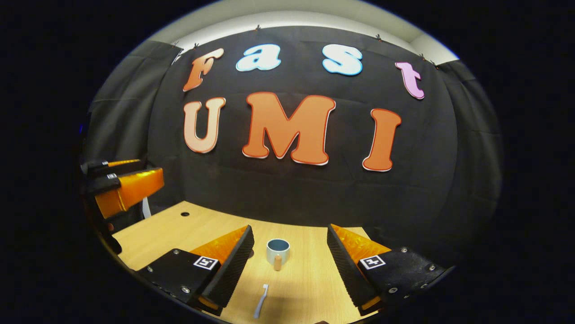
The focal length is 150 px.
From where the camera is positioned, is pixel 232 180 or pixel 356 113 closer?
pixel 356 113

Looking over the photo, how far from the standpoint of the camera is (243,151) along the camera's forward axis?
57.7cm

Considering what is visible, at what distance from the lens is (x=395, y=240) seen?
576 millimetres

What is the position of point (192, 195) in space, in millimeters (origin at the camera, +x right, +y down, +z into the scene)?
(-560, 194, 690)

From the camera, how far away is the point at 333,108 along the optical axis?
1.628ft

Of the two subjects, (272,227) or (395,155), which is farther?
(272,227)

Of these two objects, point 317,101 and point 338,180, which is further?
point 338,180

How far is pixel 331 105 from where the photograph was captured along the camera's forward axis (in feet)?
1.622

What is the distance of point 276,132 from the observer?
541mm

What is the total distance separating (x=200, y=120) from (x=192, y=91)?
8.58 inches

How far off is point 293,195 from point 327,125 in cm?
35.5

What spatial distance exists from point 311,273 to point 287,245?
14.2 cm

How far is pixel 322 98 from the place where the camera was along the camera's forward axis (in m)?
0.491

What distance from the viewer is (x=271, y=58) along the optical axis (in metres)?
0.474

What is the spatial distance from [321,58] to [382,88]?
0.305 m

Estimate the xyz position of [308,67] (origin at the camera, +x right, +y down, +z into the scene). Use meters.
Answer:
(0.084, -0.467, 0.469)

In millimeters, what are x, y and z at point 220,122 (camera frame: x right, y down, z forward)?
(-301, -218, 560)

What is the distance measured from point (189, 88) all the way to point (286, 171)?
0.738 meters

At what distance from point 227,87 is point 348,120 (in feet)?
1.804

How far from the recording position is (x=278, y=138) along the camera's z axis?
1.792 ft

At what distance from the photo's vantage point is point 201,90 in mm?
534
